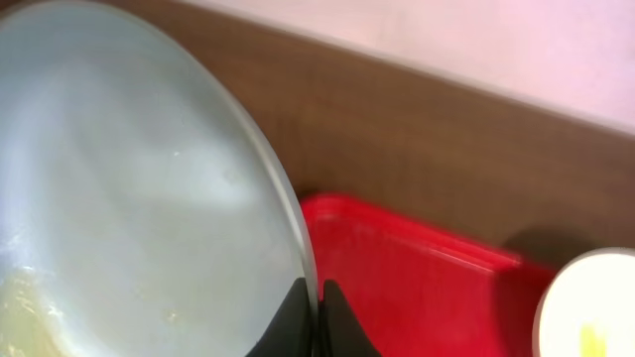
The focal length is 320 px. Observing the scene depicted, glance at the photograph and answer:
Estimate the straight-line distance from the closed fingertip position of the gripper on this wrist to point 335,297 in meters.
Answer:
0.018

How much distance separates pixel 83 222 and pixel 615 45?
1.644ft

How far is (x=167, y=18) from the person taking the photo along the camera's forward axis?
1.421ft

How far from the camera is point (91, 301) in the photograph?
135 mm

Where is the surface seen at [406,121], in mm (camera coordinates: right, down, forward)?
(111, -68, 391)

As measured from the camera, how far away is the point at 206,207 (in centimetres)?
11.5

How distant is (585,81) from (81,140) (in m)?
0.508

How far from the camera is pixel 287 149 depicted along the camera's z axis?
0.347 m

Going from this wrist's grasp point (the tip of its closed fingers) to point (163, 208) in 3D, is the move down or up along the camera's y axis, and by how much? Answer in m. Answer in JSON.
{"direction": "up", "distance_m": 0.023}

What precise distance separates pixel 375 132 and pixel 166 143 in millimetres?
289

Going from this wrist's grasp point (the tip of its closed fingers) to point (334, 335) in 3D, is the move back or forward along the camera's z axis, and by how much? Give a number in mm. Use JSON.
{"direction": "back", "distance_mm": 33}

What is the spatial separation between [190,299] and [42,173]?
8.5 centimetres

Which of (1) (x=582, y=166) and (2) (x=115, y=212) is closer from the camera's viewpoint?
(2) (x=115, y=212)

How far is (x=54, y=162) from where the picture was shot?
0.437 feet

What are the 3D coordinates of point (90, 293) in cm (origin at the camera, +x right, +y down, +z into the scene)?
(-9.4, 4.9, 13.4)

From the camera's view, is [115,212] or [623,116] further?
[623,116]

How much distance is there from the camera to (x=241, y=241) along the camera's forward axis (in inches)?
4.39

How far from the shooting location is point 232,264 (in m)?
0.113

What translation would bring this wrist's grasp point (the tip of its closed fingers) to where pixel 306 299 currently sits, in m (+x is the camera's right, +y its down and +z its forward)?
(-0.002, -0.005, -0.016)

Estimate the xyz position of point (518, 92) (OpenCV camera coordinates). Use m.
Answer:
(0.271, -0.113, 0.425)

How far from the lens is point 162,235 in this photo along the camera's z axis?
4.83 inches

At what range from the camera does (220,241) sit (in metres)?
0.114

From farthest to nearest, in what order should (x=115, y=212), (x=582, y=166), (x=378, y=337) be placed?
(x=582, y=166), (x=378, y=337), (x=115, y=212)

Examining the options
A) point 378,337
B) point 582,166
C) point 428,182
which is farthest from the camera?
point 582,166

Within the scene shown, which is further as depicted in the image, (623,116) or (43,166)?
(623,116)

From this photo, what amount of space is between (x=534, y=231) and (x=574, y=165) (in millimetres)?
127

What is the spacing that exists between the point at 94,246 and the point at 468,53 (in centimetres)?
43.3
